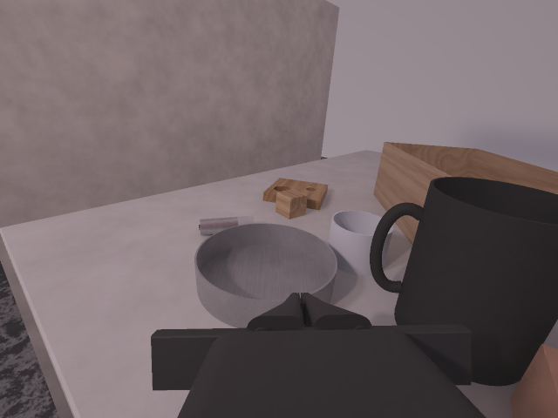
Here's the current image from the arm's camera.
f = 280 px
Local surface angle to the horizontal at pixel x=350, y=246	90 degrees
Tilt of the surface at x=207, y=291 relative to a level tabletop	89 degrees
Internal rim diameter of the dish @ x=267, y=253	13 centimeters
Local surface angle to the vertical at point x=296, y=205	0 degrees
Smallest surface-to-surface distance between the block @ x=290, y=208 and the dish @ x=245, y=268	9 centimeters
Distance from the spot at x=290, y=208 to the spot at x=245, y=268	15 centimeters
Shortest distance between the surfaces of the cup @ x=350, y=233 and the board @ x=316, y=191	12 centimeters
